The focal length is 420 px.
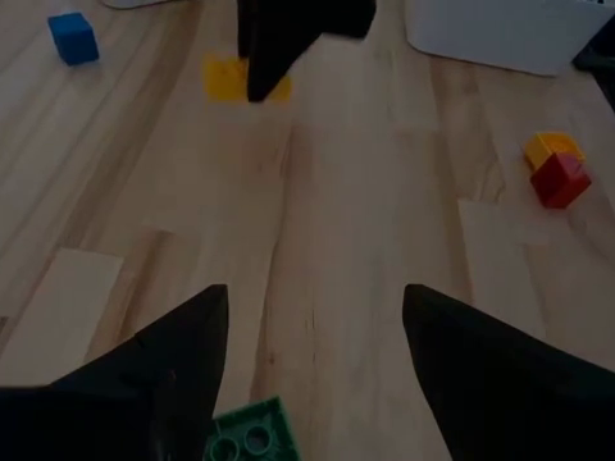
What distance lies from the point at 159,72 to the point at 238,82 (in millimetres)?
128

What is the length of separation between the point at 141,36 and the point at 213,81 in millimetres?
172

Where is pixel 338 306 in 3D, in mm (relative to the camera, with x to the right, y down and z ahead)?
(19, 48, 264)

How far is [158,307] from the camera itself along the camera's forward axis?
0.24 metres

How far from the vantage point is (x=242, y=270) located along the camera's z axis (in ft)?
0.88

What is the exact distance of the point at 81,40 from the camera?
1.146 ft

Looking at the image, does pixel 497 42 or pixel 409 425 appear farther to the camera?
pixel 497 42

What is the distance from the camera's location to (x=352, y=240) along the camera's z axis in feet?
0.98

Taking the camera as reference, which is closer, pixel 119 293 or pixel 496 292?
pixel 119 293

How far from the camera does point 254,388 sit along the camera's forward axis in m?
0.23

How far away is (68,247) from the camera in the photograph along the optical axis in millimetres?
255

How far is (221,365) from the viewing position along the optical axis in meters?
0.10

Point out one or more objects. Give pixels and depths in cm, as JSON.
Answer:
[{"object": "green block", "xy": [250, 433], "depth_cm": 19.2}]

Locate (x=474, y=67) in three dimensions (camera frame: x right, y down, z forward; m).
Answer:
(0.182, -0.179, 0.465)

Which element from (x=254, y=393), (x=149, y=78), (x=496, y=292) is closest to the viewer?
(x=254, y=393)

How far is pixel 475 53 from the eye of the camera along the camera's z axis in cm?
45.7

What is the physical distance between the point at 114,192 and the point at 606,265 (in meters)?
0.37

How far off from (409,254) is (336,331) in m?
0.08
